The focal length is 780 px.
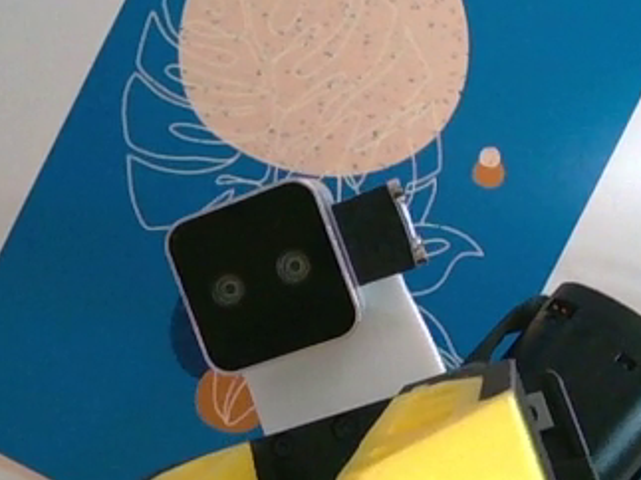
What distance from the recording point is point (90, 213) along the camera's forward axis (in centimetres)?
64.1

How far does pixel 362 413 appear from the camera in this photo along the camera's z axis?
7.29 inches

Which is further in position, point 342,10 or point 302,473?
point 342,10

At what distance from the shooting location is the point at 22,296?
0.64 m

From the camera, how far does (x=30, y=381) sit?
2.085 ft

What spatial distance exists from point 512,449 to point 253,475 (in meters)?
0.07

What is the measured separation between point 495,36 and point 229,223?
1.709 ft

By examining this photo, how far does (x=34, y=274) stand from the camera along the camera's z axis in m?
0.64

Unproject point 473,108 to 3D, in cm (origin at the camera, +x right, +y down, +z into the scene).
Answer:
(12.5, -10.8, 65.7)

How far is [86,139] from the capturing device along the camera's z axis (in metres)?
0.64

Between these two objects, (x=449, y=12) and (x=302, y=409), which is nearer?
(x=302, y=409)

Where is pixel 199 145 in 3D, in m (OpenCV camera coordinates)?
(-0.101, -0.077, 0.647)

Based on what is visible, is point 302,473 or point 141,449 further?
point 141,449

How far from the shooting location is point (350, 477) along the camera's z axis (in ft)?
0.36

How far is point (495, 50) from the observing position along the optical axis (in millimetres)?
659

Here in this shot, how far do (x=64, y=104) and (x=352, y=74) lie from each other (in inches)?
9.42

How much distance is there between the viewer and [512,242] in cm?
65.6

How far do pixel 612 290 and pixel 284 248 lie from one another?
53.0 cm

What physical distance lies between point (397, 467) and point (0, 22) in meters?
0.64

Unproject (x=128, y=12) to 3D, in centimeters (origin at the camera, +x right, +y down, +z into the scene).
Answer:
(-16.0, -18.7, 64.7)

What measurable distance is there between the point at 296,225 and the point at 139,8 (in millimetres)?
513
